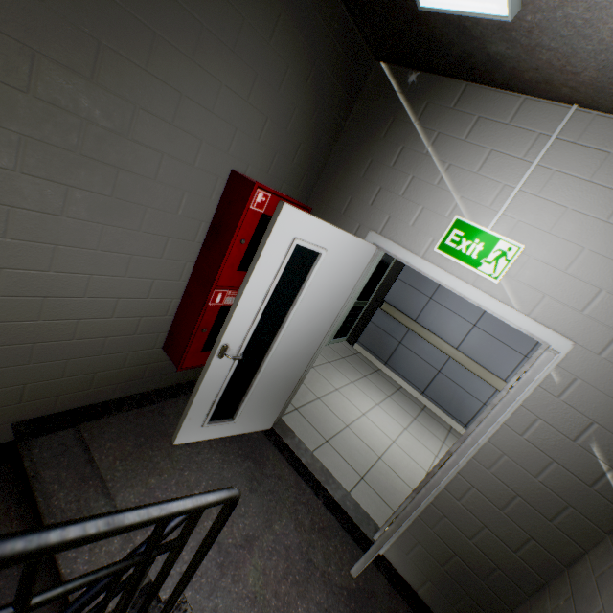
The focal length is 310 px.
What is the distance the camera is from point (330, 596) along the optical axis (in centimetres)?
207

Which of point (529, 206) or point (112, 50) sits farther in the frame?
point (529, 206)

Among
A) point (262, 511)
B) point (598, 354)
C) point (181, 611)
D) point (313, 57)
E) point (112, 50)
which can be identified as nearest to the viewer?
point (112, 50)

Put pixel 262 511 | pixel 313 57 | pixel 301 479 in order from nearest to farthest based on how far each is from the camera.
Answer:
pixel 313 57
pixel 262 511
pixel 301 479

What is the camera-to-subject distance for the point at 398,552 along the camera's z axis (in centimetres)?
245

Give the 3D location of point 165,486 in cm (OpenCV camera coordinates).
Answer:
(-100, 127, 218)

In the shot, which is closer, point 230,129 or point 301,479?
point 230,129

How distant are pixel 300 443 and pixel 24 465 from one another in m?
2.16

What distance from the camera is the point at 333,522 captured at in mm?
2557

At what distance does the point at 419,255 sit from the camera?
234 cm

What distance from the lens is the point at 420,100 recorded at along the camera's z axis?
2330 millimetres

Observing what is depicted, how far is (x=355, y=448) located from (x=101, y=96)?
367 cm

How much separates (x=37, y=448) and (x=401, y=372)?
5092 mm

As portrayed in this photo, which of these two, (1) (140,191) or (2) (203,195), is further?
(2) (203,195)

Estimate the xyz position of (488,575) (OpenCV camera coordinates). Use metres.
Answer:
(1.24, 1.84, 2.10)

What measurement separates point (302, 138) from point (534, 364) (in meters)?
2.22

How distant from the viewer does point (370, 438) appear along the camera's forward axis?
12.5 feet

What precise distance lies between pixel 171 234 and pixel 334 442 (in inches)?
107

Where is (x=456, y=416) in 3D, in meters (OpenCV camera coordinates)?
(2.53, 1.85, 5.16)

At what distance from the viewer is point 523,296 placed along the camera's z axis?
6.49 feet

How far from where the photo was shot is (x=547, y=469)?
1918mm

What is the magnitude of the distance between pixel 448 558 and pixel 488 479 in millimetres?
710

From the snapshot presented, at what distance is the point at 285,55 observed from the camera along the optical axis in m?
1.96
